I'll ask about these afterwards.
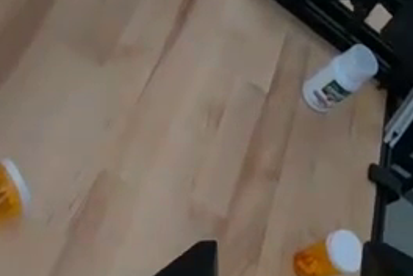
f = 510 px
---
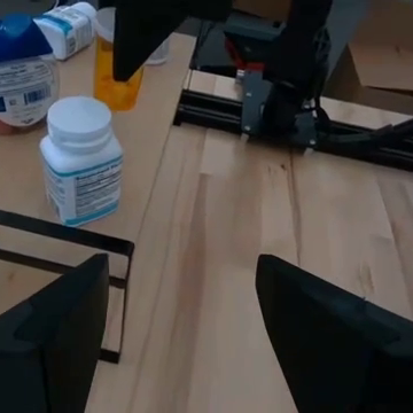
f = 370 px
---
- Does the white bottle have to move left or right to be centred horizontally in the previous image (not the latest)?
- left
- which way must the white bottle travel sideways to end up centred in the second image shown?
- right
